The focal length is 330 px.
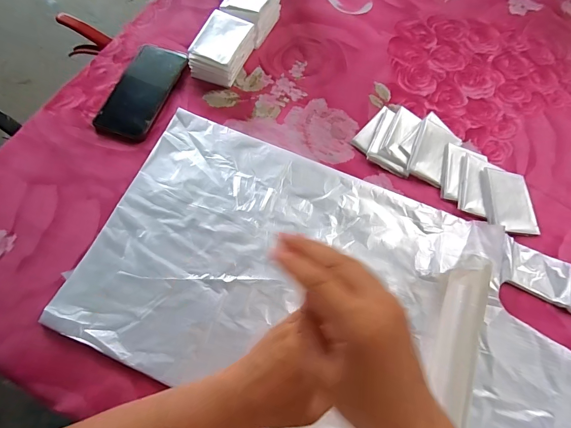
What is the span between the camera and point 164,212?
394mm

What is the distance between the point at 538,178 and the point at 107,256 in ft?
1.863

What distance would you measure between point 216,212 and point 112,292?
0.476 ft

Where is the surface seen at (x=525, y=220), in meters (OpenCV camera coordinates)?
(0.306, 0.008, 0.429)

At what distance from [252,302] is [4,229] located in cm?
30.3

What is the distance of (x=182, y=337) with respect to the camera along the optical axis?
1.134 ft

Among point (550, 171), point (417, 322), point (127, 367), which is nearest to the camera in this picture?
point (127, 367)

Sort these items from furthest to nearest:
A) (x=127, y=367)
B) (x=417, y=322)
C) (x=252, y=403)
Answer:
(x=417, y=322), (x=127, y=367), (x=252, y=403)

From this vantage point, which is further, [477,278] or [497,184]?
[497,184]

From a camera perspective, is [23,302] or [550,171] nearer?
[23,302]

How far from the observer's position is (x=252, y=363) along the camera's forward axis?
0.277 meters

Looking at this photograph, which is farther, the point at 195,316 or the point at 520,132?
the point at 520,132

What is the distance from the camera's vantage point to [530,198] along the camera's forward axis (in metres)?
0.445

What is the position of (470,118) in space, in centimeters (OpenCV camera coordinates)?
(27.3, -14.2, 49.3)

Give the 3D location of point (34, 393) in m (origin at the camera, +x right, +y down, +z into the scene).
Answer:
(-0.254, 0.181, 0.321)

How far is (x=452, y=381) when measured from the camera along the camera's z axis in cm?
32.2

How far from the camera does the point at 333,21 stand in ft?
1.800

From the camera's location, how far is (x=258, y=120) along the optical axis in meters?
0.462

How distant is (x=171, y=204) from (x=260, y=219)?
0.368 ft

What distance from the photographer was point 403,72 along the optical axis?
51.6 cm

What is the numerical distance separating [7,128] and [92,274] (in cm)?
29.8

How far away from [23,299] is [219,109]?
0.331 metres

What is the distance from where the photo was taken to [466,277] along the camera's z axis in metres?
0.366
